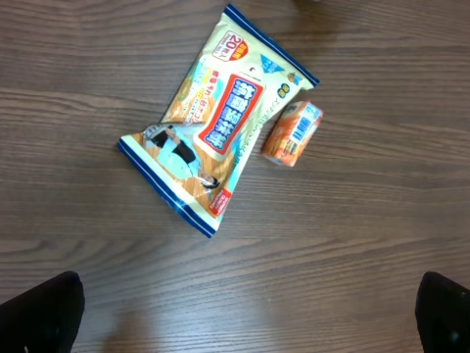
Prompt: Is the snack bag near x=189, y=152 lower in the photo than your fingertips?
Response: No.

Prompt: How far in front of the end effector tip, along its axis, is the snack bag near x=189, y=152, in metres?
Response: ~0.24 m.

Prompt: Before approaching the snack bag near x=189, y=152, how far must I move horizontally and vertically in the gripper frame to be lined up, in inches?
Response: 2 in to the left and 2 in down.

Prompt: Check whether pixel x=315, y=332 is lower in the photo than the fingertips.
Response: Yes.

